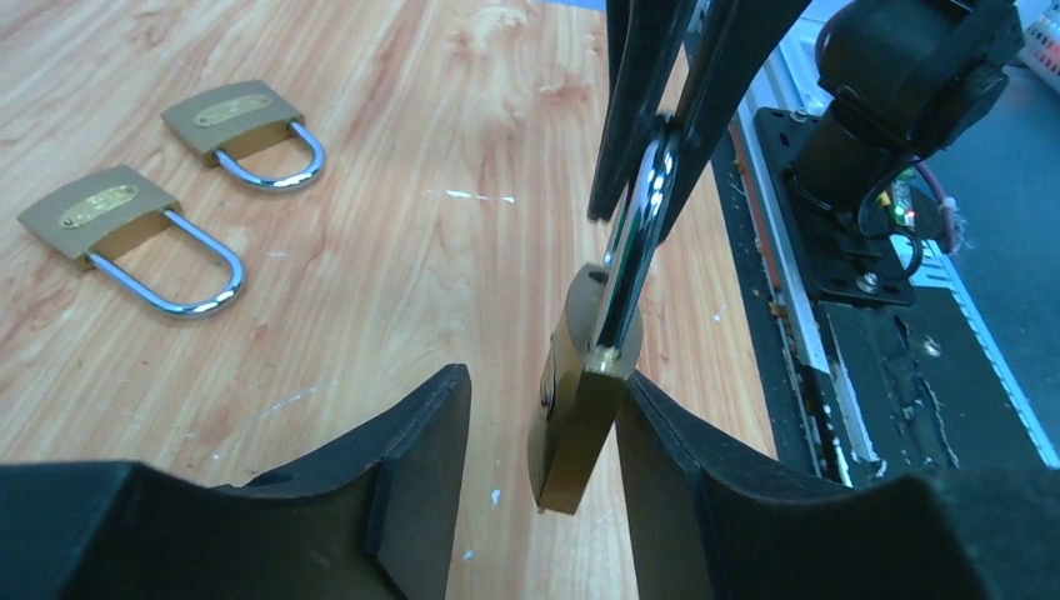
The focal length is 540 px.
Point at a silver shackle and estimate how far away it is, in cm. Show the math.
Position in the image: (638, 221)
Edge pixels: (602, 346), (668, 124)
Apparent span = √((668 − 602)² + (346 − 124)²) = 232 px
Physical span ≈ 4.2 cm
Depth = focal length × physical span ÷ apparent span = 540 × 4.2 ÷ 232 = 9.8 cm
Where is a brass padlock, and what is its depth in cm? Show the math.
Position in the image: (594, 353)
Edge pixels: (555, 511), (636, 175)
Apparent span = √((636 − 555)² + (511 − 175)²) = 346 px
Physical span ≈ 7.2 cm
Depth = focal length × physical span ÷ apparent span = 540 × 7.2 ÷ 346 = 11.2 cm
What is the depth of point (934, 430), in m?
0.287
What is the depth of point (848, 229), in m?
0.364
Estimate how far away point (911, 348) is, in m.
0.319
